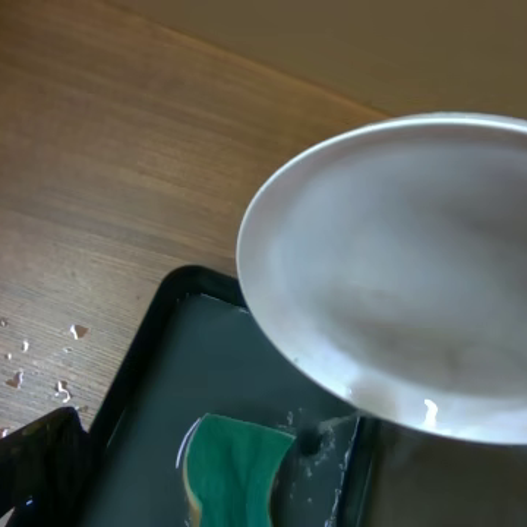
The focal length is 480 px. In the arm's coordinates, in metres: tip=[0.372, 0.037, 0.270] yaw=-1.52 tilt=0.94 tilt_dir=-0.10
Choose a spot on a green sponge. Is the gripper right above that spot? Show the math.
Green sponge: at (234, 451)
Spot straight below the gripper: (244, 484)
Offset right in the image ≈ -0.008 m
Offset up in the image ≈ 0.022 m
Image right, in the arm's axes = (cos(yaw), sin(yaw)) = (cos(-1.52), sin(-1.52)) = (0.051, -0.999)
Image up, in the arm's axes = (-sin(yaw), cos(yaw)) = (0.999, 0.051)
Move = offset right · image right + offset up · image up = -0.008 · (0.051, -0.999) + 0.022 · (0.999, 0.051) = (0.022, 0.009) m
Goal = tip + move = (0.372, 0.037) + (0.022, 0.009) = (0.394, 0.046) m
Length of the move = √(0.022² + 0.009²) = 0.024 m
Lined up (within 0.02 m)? 0.024 ≥ 0.02, so no
